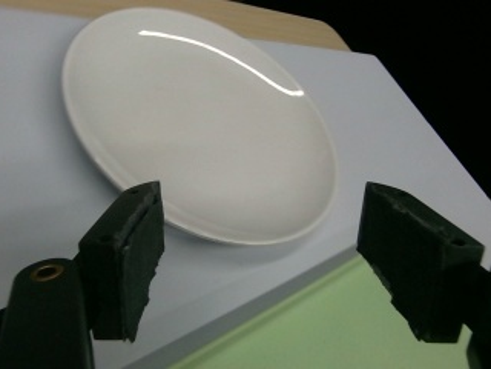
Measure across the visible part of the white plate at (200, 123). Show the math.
Actual span ~ 19.9 cm
Edge pixels: (74, 38), (322, 211)
Apparent span = sqrt((322 - 74)**2 + (211 - 38)**2) = 302 px
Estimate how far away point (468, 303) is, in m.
0.071
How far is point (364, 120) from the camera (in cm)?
37.5
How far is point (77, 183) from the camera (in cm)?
17.8
